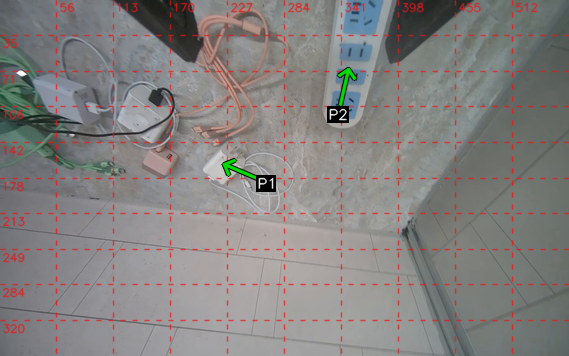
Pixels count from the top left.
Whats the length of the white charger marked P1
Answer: I'd guess 2.6 inches.
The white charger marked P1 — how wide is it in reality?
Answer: 1.8 inches or so.
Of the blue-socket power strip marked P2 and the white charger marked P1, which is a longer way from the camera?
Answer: It's the white charger.
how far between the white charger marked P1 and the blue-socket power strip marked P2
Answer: 9.1 inches or so.
